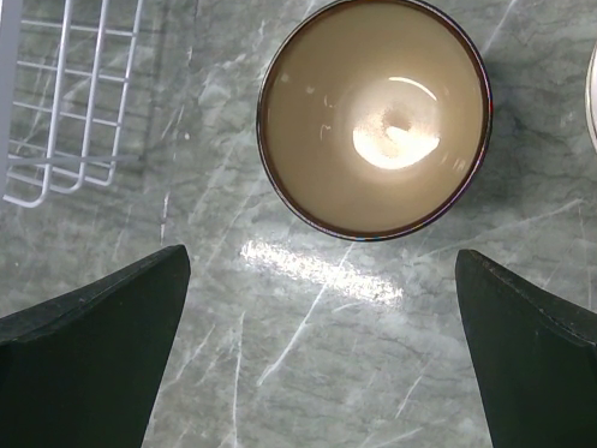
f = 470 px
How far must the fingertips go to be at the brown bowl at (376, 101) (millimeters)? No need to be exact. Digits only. 137
